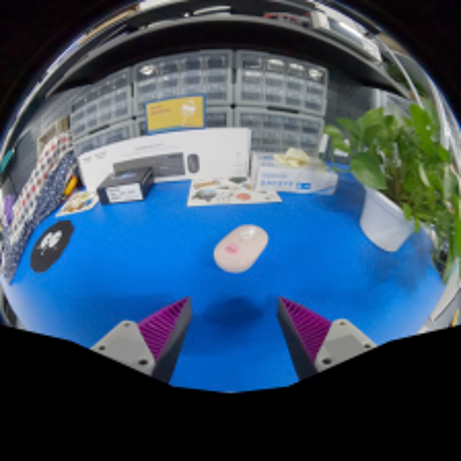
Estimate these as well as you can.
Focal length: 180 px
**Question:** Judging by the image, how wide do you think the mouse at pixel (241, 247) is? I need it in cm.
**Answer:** 5.4 cm

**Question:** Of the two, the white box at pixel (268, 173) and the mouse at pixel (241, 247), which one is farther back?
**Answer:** the white box

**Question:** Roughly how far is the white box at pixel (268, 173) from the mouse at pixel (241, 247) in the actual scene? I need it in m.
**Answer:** 0.231 m

